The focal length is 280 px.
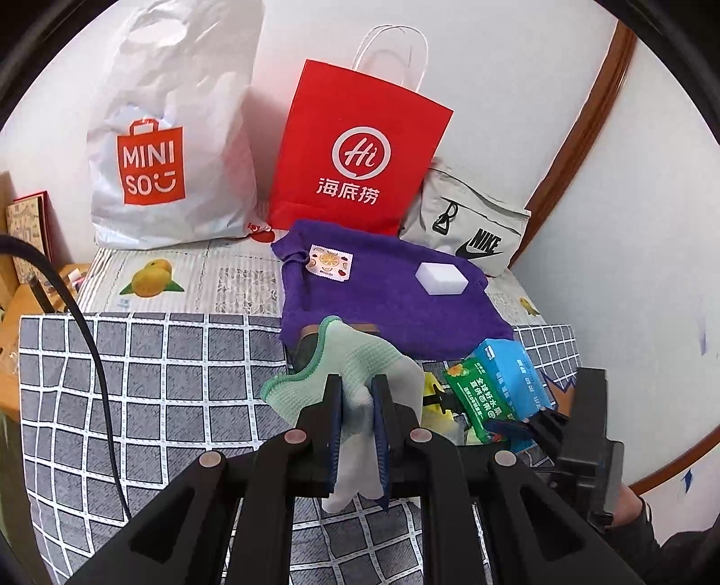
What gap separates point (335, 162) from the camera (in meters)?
0.358

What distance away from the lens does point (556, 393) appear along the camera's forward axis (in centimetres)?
41.1

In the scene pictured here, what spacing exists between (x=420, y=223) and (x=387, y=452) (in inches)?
18.72

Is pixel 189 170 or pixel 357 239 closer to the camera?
pixel 189 170

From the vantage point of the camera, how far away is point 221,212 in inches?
12.37

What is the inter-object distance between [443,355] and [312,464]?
1.023ft

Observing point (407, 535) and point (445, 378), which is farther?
point (445, 378)

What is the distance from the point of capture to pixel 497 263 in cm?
57.6

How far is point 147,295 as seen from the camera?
26.4cm

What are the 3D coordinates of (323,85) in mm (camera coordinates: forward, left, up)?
(267, 41, 294)

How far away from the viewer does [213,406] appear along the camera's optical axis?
220 millimetres

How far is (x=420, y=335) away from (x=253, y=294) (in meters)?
0.212

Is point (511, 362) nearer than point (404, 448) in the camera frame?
No

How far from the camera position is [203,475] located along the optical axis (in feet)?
0.188

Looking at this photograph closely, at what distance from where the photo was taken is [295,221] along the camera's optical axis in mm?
400

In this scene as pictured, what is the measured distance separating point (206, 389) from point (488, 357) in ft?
1.093

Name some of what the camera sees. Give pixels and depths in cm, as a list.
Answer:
- pale green knitted glove (355, 360): 12.5 cm
- plush purple towel (383, 296): 39.9 cm
- crinkled white plastic bag (171, 149): 20.2 cm
- stiff red paper bag (360, 157): 35.8 cm
- crisp white sponge block (441, 279): 43.3 cm
- limp grey Nike pouch (468, 229): 48.6 cm

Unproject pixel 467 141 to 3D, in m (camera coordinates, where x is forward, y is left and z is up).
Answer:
(0.508, -0.258, 0.392)
